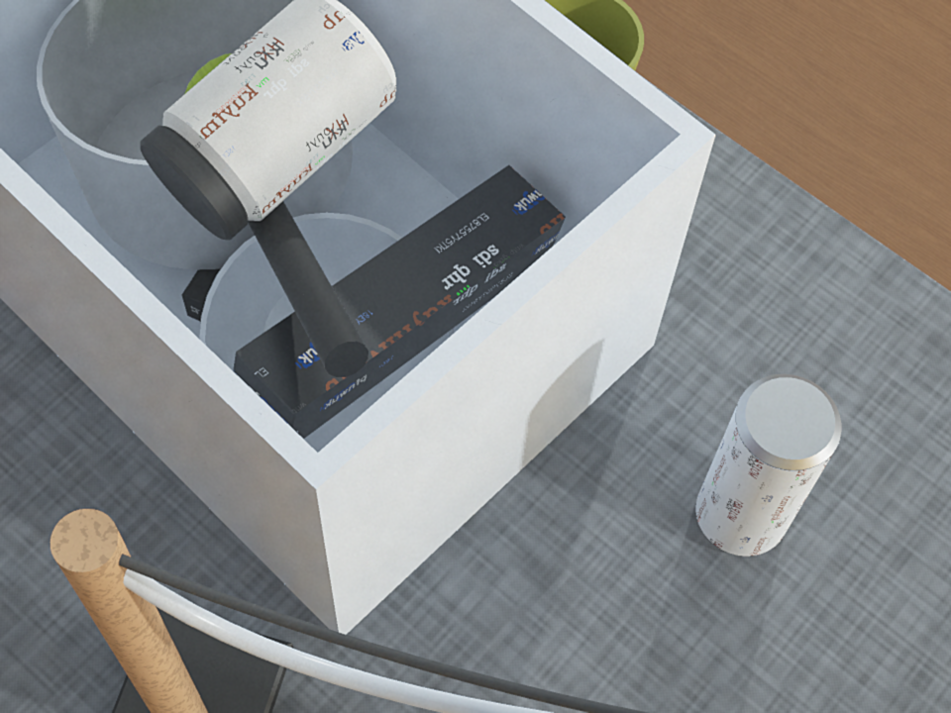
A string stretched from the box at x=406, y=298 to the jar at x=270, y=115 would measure 12.1cm.
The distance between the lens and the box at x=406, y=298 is 80.5cm.
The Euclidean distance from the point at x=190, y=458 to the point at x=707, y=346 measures 32.1cm.
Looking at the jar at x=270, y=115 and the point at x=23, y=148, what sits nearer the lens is the jar at x=270, y=115.
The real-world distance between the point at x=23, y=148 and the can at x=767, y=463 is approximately 51.1cm.
